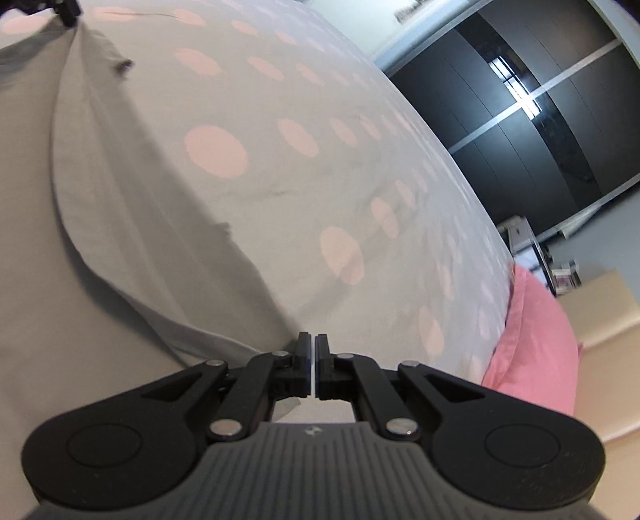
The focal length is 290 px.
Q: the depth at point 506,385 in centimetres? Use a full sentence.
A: The camera is separated from point 506,385 by 47.7 centimetres.
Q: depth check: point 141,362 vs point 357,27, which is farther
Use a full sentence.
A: In terms of distance to the camera, between point 141,362 and point 357,27 the larger belongs to point 357,27.
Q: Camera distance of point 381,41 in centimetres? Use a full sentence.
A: From where the picture was taken, point 381,41 is about 173.3 centimetres away.
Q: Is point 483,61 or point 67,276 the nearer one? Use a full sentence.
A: In this photo, of point 483,61 and point 67,276, the one closer to the camera is point 67,276.
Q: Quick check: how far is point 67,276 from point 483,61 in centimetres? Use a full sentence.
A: The Euclidean distance from point 67,276 to point 483,61 measures 239.3 centimetres.
